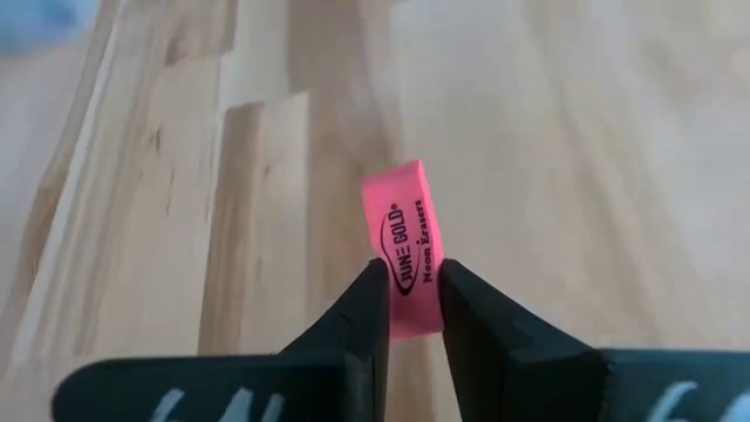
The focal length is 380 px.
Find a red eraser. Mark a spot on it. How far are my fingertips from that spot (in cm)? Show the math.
Where the fingertips would meet: at (419, 275), depth: about 10.9 cm
Red eraser: at (402, 218), depth: about 10.7 cm
Ahead = object depth - fingertip depth = 10.7 - 10.9 = -0.2 cm
Right of the fingertips: about -0.5 cm
Down from the fingertips: about -1.6 cm
Distance = sqrt(ahead^2 + right^2 + down^2) = sqrt((-0.2)^2 + (-0.5)^2 + (-1.6)^2) = 1.7 cm
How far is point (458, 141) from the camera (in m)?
0.159
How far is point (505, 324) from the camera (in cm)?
6.9
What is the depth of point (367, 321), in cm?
6.9
